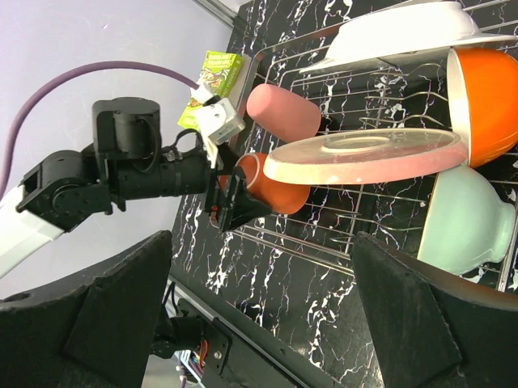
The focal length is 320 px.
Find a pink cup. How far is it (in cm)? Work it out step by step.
Position in the image: (283, 111)
Opposite edges: (249, 97), (317, 131)
Span in pixels = sqrt((317 - 249)^2 + (131 - 97)^2) = 76 px
Physical span: about 11.9 cm
Distance from the camera = focal length * physical span / span in pixels = 320 * 11.9 / 76 = 50.1 cm
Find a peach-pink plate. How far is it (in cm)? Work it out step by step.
Position in the image: (364, 153)
Opposite edges: (266, 164), (467, 149)
Span in pixels = sqrt((467 - 266)^2 + (164 - 149)^2) = 202 px
Physical span: about 18.1 cm
Distance from the camera = focal length * physical span / span in pixels = 320 * 18.1 / 202 = 28.7 cm
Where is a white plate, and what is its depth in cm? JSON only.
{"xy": [405, 32], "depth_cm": 26.9}
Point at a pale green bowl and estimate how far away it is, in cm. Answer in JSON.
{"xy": [469, 218], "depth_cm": 25.0}
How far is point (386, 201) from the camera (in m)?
0.43
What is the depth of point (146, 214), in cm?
86.1
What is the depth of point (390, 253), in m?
0.11
